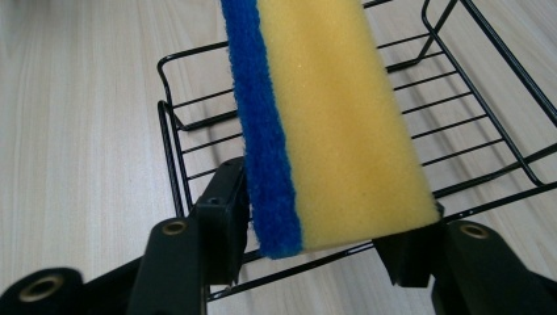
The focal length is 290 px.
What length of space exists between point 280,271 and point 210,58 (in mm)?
182

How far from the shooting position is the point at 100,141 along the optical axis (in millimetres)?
225

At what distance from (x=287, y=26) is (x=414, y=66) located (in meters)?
0.202

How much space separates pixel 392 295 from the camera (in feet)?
0.565

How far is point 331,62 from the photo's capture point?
6.4 centimetres

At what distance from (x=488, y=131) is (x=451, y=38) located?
0.086 meters

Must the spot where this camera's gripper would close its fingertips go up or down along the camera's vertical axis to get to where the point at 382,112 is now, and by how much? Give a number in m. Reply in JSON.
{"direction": "up", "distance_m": 0.018}

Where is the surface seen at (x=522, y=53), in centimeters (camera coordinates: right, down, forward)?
(19.8, -8.5, 22.9)

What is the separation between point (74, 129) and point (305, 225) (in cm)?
25.1

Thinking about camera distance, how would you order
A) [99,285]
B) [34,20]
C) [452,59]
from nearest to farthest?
[99,285] → [452,59] → [34,20]

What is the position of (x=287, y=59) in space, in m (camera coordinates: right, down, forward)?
(0.002, -0.022, 0.063)

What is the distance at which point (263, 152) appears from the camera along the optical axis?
0.189 ft

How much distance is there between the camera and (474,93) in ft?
0.596

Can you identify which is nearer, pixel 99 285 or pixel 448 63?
pixel 99 285

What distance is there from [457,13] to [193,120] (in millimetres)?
243

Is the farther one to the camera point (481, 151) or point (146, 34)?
point (146, 34)

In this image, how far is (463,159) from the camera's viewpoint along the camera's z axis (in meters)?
0.200

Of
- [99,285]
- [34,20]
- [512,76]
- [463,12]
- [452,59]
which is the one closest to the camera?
[99,285]

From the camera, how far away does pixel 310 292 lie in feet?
0.577

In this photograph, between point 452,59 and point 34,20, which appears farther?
point 34,20

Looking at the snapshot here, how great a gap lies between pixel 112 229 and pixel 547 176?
30.3 cm

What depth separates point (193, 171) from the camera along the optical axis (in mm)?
210

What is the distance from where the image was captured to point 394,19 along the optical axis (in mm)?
248

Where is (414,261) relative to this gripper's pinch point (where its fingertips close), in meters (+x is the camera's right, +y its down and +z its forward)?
(0.026, 0.019, -0.039)

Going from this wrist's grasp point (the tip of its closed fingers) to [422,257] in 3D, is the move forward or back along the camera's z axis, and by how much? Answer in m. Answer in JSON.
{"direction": "back", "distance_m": 0.039}

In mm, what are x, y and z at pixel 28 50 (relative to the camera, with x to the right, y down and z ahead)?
(-235, -102, 267)

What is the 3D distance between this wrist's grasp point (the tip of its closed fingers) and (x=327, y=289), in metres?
0.099
